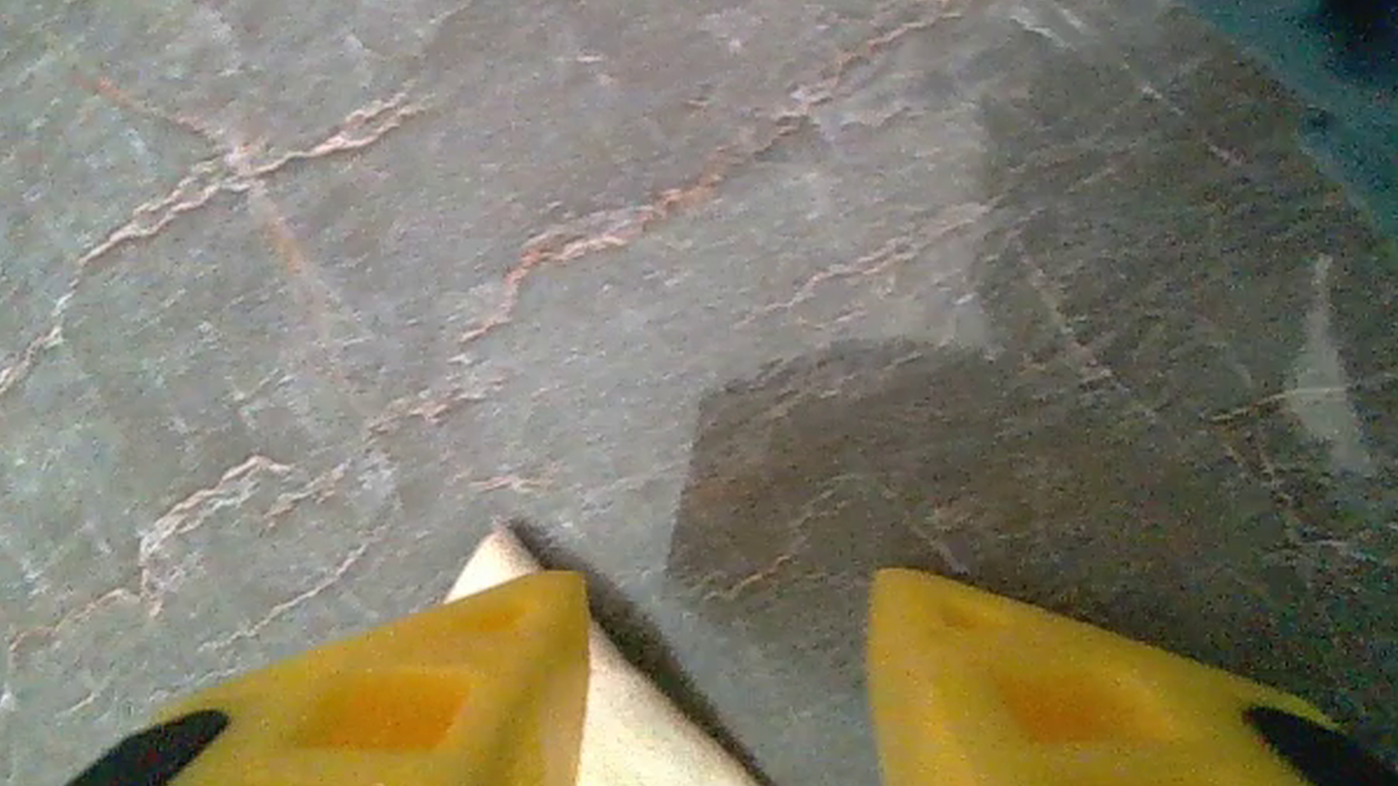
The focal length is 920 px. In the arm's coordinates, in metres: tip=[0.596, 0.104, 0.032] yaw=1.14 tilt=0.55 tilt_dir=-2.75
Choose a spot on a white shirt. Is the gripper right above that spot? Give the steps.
White shirt: at (630, 763)
Where the gripper would land: (756, 586)
Offset right in the picture ≈ -0.015 m
Offset up in the picture ≈ -0.025 m
Picture right, in the arm's axes = (cos(yaw), sin(yaw)) = (cos(1.14), sin(1.14)) = (0.418, 0.909)
Picture up, in the arm's axes = (-sin(yaw), cos(yaw)) = (-0.909, 0.418)
Move = offset right × picture right + offset up × picture up = -0.015 × (0.418, 0.909) + (-0.025) × (-0.909, 0.418) = (0.016, -0.024) m
Goal = tip + move = (0.596, 0.104) + (0.016, -0.024) = (0.612, 0.080) m
Distance to move = √(0.016² + (-0.024)²) = 0.029 m
Lined up (within 0.02 m)? 0.029 ≥ 0.02, so no
